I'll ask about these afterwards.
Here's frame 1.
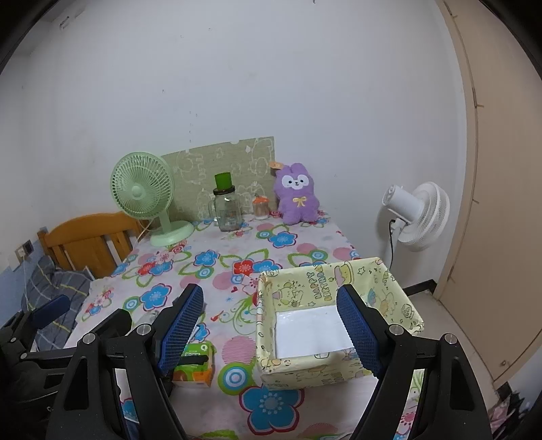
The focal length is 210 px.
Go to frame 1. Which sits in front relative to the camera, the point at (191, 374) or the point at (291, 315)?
Checking the point at (191, 374) against the point at (291, 315), the one with less depth is the point at (191, 374).
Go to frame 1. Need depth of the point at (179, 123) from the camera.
The distance between the lens and the point at (179, 123) is 634 mm.
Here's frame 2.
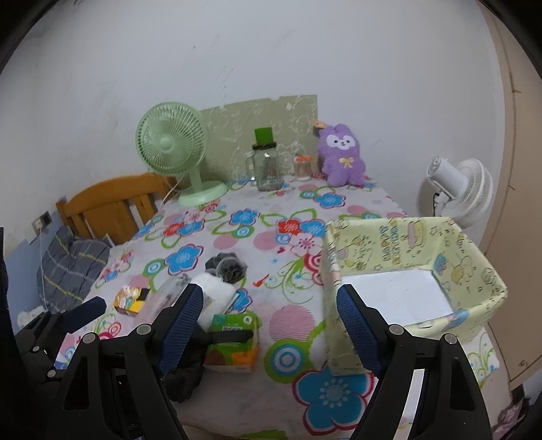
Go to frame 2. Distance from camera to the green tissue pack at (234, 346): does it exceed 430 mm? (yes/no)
No
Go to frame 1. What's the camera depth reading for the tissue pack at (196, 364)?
Relative to the camera, the tissue pack at (196, 364) sits at a depth of 242 mm.
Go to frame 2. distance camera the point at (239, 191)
The point at (239, 191) has a depth from the camera of 647 mm.
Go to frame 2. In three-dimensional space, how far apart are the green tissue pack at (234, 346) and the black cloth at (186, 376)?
A straight line from the green tissue pack at (234, 346) to the black cloth at (186, 376) would be 64 mm long.
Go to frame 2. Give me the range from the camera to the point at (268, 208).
The point at (268, 208) appears at a camera distance of 514 mm.
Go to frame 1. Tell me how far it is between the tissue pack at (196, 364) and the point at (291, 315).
As the crow flies, the tissue pack at (196, 364) to the point at (291, 315) is 171 mm.
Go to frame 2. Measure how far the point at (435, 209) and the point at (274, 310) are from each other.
A straight line from the point at (435, 209) to the point at (274, 310) would be 706 mm long.
